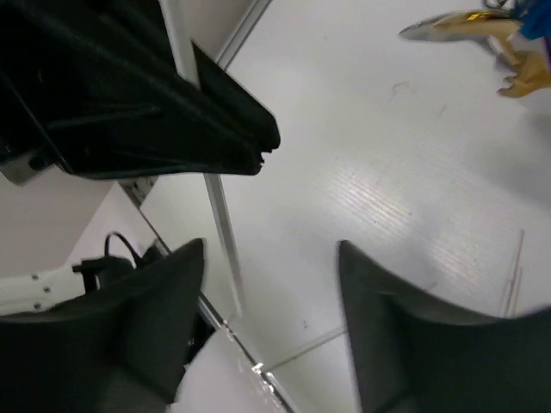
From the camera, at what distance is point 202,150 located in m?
0.116

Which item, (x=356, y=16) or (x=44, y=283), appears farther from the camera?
(x=356, y=16)

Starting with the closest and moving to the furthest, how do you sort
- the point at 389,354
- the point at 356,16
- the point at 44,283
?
the point at 389,354 < the point at 44,283 < the point at 356,16

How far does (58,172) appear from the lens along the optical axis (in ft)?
1.987

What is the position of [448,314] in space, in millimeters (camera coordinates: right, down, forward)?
(35, 23, 70)

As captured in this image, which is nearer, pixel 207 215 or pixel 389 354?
pixel 389 354

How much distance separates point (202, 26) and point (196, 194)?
319 millimetres

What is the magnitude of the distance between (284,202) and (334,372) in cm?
21.9

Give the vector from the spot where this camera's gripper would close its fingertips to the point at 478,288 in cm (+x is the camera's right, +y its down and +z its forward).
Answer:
(19.5, 6.3, 17.6)

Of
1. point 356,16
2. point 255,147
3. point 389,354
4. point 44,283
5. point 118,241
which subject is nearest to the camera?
point 389,354

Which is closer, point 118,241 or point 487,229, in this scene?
point 487,229

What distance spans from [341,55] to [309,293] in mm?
332

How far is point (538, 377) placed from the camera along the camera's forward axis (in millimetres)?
37

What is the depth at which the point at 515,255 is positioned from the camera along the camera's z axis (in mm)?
316

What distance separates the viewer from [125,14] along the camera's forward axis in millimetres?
108

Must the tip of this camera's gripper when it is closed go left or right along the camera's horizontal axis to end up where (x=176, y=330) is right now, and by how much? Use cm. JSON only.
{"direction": "left", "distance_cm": 2.9}

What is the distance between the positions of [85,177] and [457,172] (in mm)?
351

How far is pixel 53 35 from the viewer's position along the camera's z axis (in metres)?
0.104

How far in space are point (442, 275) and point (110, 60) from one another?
1.130ft

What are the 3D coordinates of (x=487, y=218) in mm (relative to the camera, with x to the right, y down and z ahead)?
(205, 14, 335)

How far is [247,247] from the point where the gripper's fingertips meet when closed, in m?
0.337

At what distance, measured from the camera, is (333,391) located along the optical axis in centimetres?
37.1

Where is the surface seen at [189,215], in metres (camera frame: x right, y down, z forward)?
(-0.154, 0.019, 0.558)

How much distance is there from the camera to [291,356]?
1.331 feet

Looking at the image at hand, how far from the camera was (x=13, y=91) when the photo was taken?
4.44 inches

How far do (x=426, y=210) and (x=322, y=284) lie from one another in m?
0.147

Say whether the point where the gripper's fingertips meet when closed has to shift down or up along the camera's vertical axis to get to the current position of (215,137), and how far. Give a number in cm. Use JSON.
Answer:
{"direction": "up", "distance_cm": 4.1}
